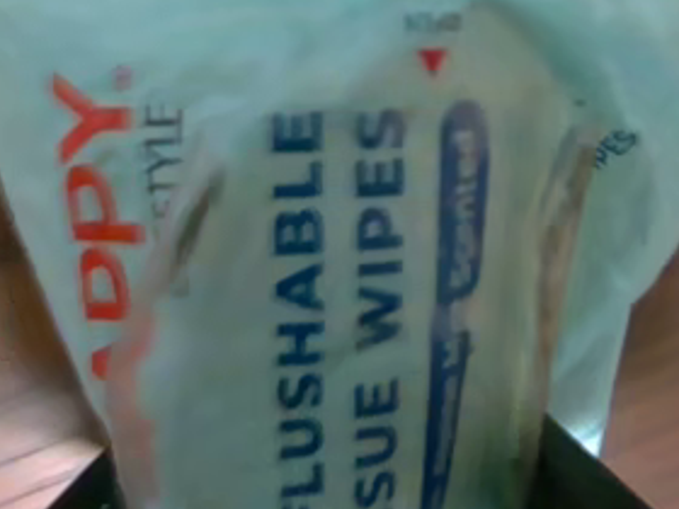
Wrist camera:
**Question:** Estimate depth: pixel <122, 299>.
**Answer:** About 7.4 centimeters

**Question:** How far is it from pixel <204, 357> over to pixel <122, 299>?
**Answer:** About 1.0 centimeters

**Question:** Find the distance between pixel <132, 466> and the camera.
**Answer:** About 7.3 centimeters

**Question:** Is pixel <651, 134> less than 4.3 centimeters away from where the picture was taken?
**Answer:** No

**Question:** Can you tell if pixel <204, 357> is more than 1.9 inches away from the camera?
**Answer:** Yes

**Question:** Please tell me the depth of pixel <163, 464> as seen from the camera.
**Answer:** About 7.2 centimeters

